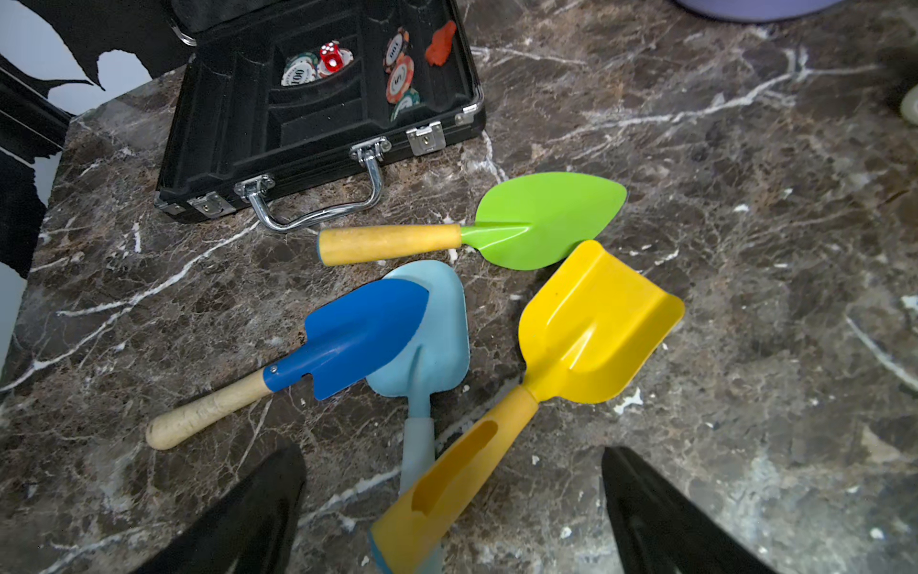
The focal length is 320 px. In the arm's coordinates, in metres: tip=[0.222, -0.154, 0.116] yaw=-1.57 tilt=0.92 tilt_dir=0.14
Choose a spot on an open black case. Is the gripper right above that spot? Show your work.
Open black case: at (222, 124)
Where the gripper would land: (477, 451)
Error right in the picture ≈ -0.249 m
Error up in the picture ≈ 0.276 m
Picture right, in the arm's axes = (cos(yaw), sin(yaw)) = (cos(-1.57), sin(-1.57)) = (0.001, -1.000)
Picture up, in the arm's axes = (-sin(yaw), cos(yaw)) = (1.000, 0.001)
Move = error right · picture right + error up · picture up = -0.249 · (0.001, -1.000) + 0.276 · (1.000, 0.001) = (0.276, 0.249) m
Target = tip + move = (0.222, -0.154) + (0.276, 0.249) = (0.498, 0.095) m
Length of the move = √(0.276² + 0.249²) = 0.372 m
Lined up (within 0.02 m)? 0.372 ≥ 0.02, so no
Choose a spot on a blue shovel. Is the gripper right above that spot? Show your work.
Blue shovel: at (357, 332)
Where the gripper would land: (477, 451)
Error right in the picture ≈ -0.080 m
Error up in the picture ≈ 0.067 m
Picture right, in the arm's axes = (cos(yaw), sin(yaw)) = (cos(-1.57), sin(-1.57)) = (0.001, -1.000)
Picture up, in the arm's axes = (-sin(yaw), cos(yaw)) = (1.000, 0.001)
Move = error right · picture right + error up · picture up = -0.080 · (0.001, -1.000) + 0.067 · (1.000, 0.001) = (0.067, 0.080) m
Target = tip + move = (0.222, -0.154) + (0.067, 0.080) = (0.289, -0.074) m
Length of the move = √(0.067² + 0.080²) = 0.104 m
Lined up (within 0.02 m)? 0.104 ≥ 0.02, so no
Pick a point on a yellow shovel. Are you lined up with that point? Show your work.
Yellow shovel: at (596, 323)
Where the gripper would land: (477, 451)
Error right in the picture ≈ 0.074 m
Error up in the picture ≈ 0.065 m
Picture right, in the arm's axes = (cos(yaw), sin(yaw)) = (cos(-1.57), sin(-1.57)) = (0.001, -1.000)
Picture up, in the arm's axes = (-sin(yaw), cos(yaw)) = (1.000, 0.001)
Move = error right · picture right + error up · picture up = 0.074 · (0.001, -1.000) + 0.065 · (1.000, 0.001) = (0.065, -0.074) m
Target = tip + move = (0.222, -0.154) + (0.065, -0.074) = (0.287, -0.228) m
Length of the move = √(0.065² + (-0.074)²) = 0.098 m
Lined up (within 0.02 m)? 0.098 ≥ 0.02, so no
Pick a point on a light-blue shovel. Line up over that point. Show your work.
Light-blue shovel: at (442, 344)
Where the gripper would land: (477, 451)
Error right in the picture ≈ -0.023 m
Error up in the picture ≈ 0.057 m
Picture right, in the arm's axes = (cos(yaw), sin(yaw)) = (cos(-1.57), sin(-1.57)) = (0.001, -1.000)
Picture up, in the arm's axes = (-sin(yaw), cos(yaw)) = (1.000, 0.001)
Move = error right · picture right + error up · picture up = -0.023 · (0.001, -1.000) + 0.057 · (1.000, 0.001) = (0.057, 0.023) m
Target = tip + move = (0.222, -0.154) + (0.057, 0.023) = (0.279, -0.131) m
Length of the move = √(0.057² + 0.023²) = 0.061 m
Lined up before moving (within 0.02 m)? 0.061 ≥ 0.02, so no
